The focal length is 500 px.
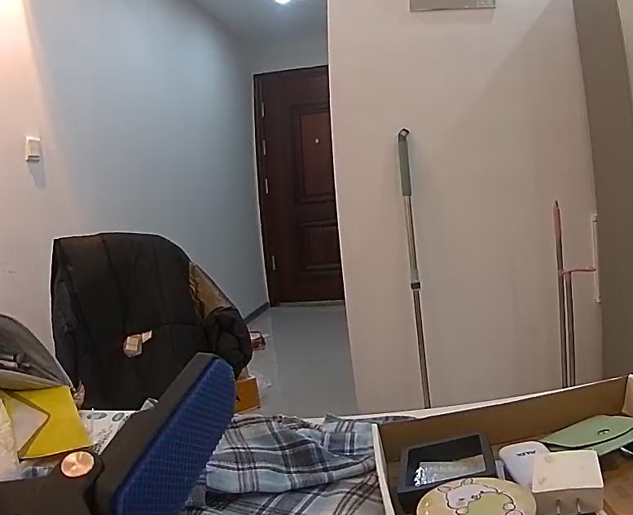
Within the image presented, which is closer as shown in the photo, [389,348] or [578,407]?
[578,407]

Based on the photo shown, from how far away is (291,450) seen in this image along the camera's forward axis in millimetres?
421

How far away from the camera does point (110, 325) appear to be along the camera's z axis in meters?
1.454

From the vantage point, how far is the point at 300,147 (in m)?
4.479

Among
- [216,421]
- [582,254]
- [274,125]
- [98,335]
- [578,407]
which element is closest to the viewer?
[216,421]

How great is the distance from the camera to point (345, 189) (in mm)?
1802

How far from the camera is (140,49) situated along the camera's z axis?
265.8 cm

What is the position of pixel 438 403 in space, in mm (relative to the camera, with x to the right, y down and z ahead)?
(437, 556, 1788)

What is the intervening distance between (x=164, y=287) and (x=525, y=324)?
4.074 feet

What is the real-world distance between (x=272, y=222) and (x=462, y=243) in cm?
307.0

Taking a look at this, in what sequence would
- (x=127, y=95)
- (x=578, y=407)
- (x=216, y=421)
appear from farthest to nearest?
(x=127, y=95)
(x=578, y=407)
(x=216, y=421)

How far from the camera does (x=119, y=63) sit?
96.72 inches

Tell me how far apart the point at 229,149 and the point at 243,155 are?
1.030 feet

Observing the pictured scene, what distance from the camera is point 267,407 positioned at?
236.9 cm

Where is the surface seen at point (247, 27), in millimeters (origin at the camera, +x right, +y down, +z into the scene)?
(-678, -1929, 3971)

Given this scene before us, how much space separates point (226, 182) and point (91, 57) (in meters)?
1.844

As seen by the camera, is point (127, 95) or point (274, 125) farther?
point (274, 125)

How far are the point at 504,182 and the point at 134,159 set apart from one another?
1998 mm

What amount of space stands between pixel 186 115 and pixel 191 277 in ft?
6.768

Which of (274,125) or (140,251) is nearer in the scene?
(140,251)

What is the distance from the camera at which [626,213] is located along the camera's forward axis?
1.270 m

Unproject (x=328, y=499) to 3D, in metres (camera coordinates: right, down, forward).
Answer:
(0.000, 0.189, 0.362)

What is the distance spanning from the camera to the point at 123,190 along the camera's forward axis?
2.549 meters
